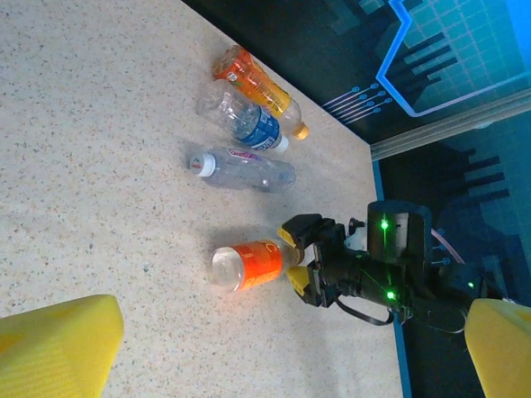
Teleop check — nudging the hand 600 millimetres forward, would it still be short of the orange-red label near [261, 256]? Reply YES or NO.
NO

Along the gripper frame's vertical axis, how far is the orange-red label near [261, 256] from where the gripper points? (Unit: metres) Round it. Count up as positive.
-0.22

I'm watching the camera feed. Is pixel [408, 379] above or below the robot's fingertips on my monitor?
below

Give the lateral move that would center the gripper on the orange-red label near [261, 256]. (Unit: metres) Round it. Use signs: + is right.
-0.04

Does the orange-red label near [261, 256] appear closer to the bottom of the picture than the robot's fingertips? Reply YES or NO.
NO

